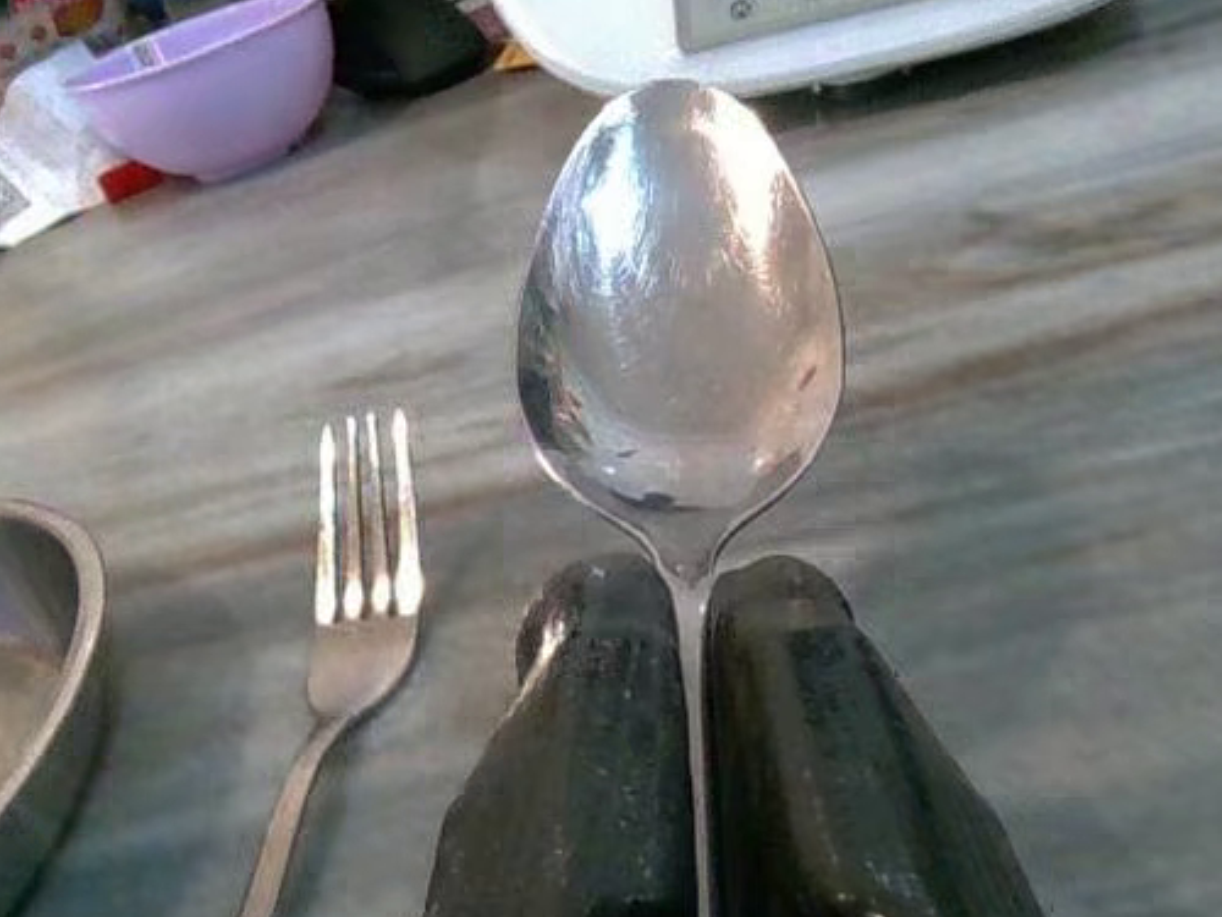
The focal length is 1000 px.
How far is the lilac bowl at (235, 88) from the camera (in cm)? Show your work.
True size ≈ 12.0 cm
Endpoints: (105, 137), (332, 52)
Size in the image = sqrt((332 - 105)^2 + (137 - 52)^2) = 242 px
Depth = focal length * true size / size in the image = 1000 * 12.0 / 242 = 49.6 cm
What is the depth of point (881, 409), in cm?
21.2
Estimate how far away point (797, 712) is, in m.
0.071
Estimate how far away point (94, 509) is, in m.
0.270
